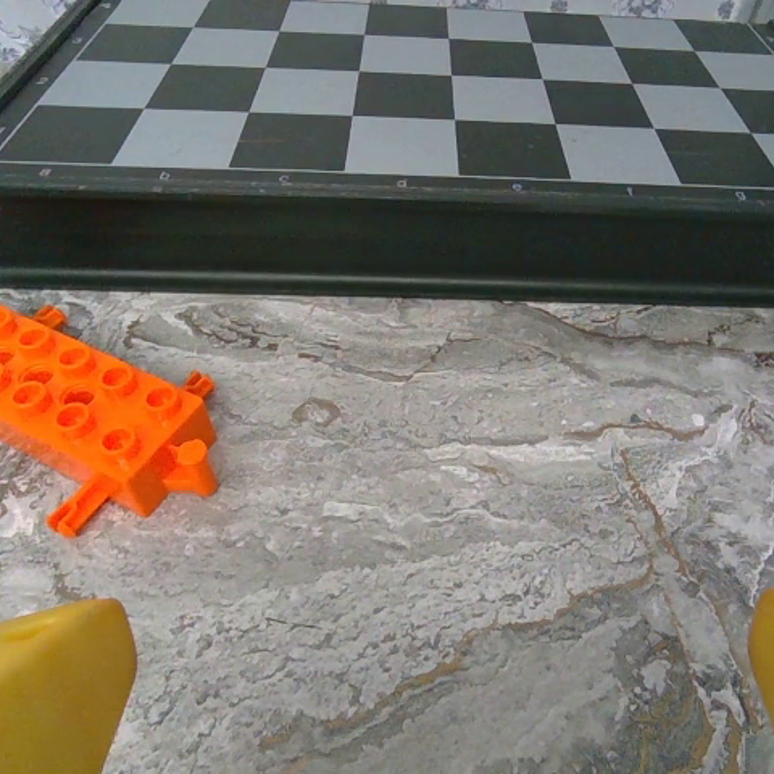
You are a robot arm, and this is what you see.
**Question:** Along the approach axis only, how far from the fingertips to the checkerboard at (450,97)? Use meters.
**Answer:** 0.21 m

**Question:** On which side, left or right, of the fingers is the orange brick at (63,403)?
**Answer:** Left

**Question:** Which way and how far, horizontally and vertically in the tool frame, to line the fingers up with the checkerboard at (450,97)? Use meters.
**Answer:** Right 0.01 m and up 0.07 m

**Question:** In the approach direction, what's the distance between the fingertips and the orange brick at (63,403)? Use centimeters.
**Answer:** 9 cm

